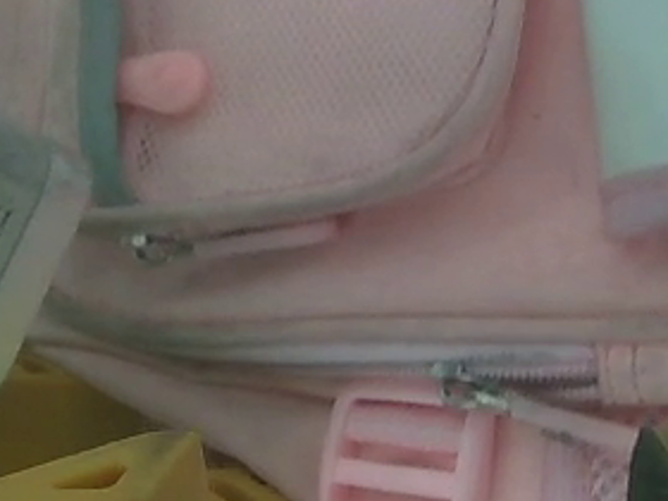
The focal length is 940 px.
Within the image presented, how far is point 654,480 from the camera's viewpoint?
87 mm

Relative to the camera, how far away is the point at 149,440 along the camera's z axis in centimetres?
9.2

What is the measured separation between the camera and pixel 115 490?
0.082 metres

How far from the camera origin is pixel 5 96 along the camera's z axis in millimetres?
214
